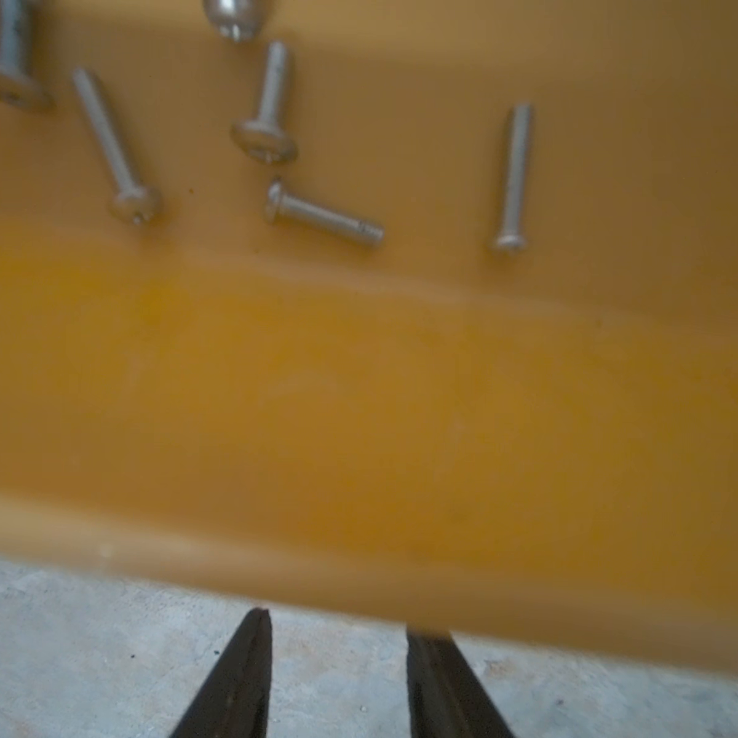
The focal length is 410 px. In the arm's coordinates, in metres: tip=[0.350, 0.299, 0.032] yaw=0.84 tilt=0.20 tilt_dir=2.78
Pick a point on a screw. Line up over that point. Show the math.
Screw: pixel (137, 201)
Going straight down, the gripper lands at: (346, 578)
Error right in the image ≈ -0.039 m
Error up in the image ≈ 0.086 m
Image right, in the arm's axes = (cos(yaw), sin(yaw)) = (cos(0.84), sin(0.84)) = (0.667, 0.745)
Image up, in the arm's axes = (-sin(yaw), cos(yaw)) = (-0.745, 0.667)
Move = error right · image right + error up · image up = -0.039 · (0.667, 0.745) + 0.086 · (-0.745, 0.667) = (-0.090, 0.028) m
Target = tip + move = (0.350, 0.299) + (-0.090, 0.028) = (0.260, 0.327) m
Length of the move = √((-0.090)² + 0.028²) = 0.094 m
Lined up already (within 0.02 m)? 0.094 ≥ 0.02, so no
